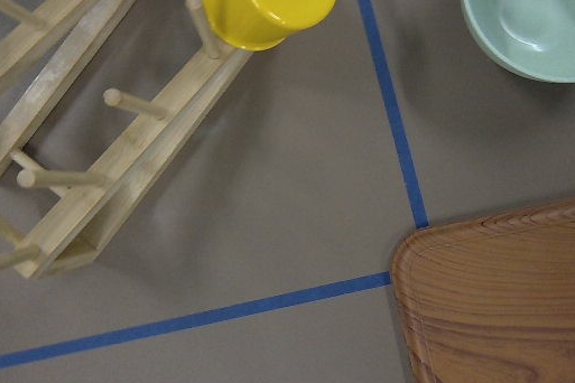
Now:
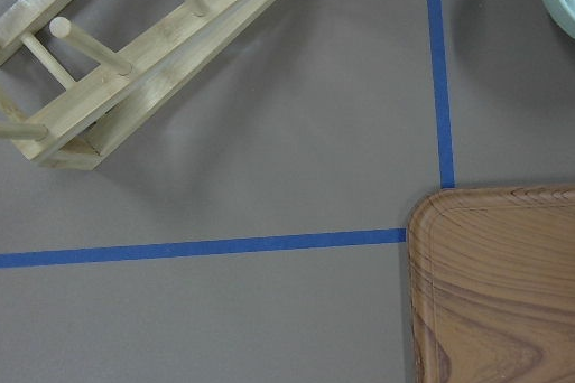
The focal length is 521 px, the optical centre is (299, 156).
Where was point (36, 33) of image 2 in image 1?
[23, 147]
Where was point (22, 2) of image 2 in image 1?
[6, 124]
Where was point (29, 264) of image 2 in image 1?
[50, 360]
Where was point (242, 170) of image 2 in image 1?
[228, 242]
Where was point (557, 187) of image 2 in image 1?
[524, 211]
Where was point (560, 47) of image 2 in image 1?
[505, 77]
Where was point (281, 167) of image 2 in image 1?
[263, 233]
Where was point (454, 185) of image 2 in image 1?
[428, 223]
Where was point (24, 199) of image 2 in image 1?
[36, 301]
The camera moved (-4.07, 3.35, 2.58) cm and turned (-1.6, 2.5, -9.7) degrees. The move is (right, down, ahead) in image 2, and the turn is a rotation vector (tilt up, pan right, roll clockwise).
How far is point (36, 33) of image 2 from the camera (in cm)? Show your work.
In image 1: (23, 147)
Lens distortion: small
Without the rotation = (23, 147) rotated by (1.6, -2.5, 9.7) degrees = (0, 83)
Disparity in y = 83 − 33 = 50 px
Pixels from centre = 83 − 156 = -73 px
Depth = (focal length × move down − pixels from centre × move ahead) ÷ disparity = (521 × 3.35 − (-73) × 2.58) ÷ 50 = (1745.35 − (-188.34)) ÷ 50 = 1933.69 ÷ 50 = 38.7 cm
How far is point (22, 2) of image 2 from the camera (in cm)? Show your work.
In image 1: (6, 124)
Lens distortion: small
Without the rotation = (6, 124) rotated by (1.6, -2.5, 9.7) degrees = (-14, 56)
Disparity in y = 56 − 2 = 54 px
Pixels from centre = 56 − 156 = -100 px
Depth = (focal length × move down − pixels from centre × move ahead) ÷ disparity = (521 × 3.35 − (-100) × 2.58) ÷ 54 = (1745.35 − (-258)) ÷ 54 = 2003.35 ÷ 54 = 37.1 cm
